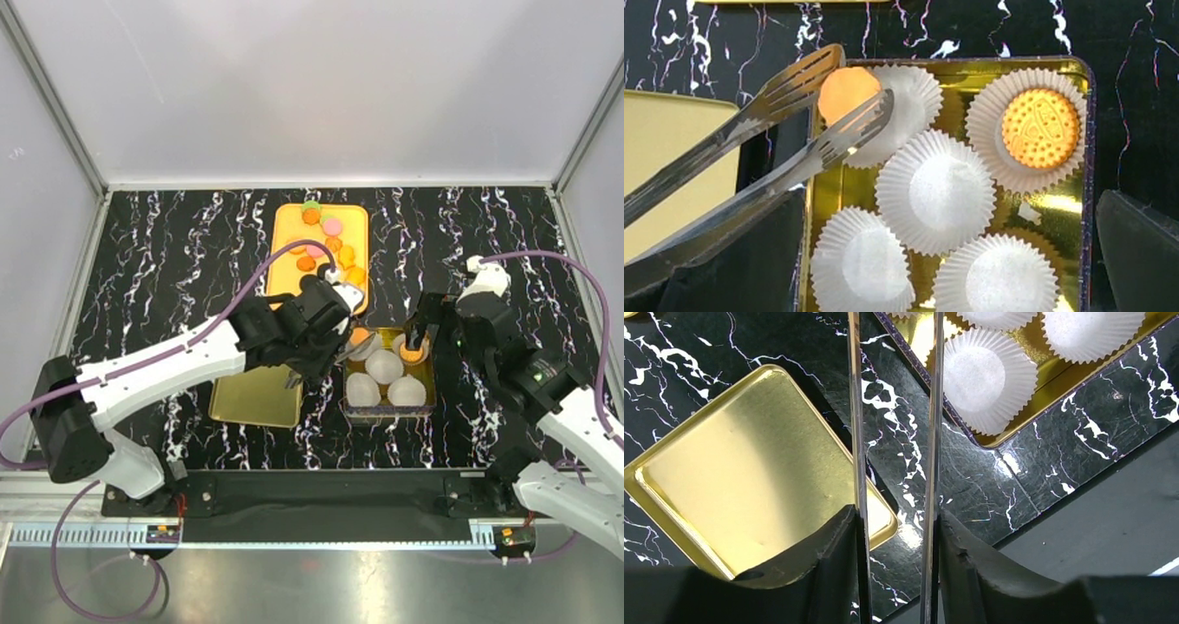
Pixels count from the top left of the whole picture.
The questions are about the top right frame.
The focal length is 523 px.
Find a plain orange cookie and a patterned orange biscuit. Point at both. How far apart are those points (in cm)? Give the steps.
Plain orange cookie: at (846, 94), depth ≈ 31.3 cm
Patterned orange biscuit: at (1040, 129), depth ≈ 31.5 cm
Gap in the image plane ≈ 11.8 cm
Depth gap = 31.5 - 31.3 = 0.2 cm
Straight-line distance = √(gap in the image plane² + depth gap²) = √(11.8² + 0.2²) = 11.8 cm
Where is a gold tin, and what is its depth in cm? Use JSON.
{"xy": [1083, 211], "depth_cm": 26.9}
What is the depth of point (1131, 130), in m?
0.32
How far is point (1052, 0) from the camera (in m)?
0.34
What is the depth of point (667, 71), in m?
0.43
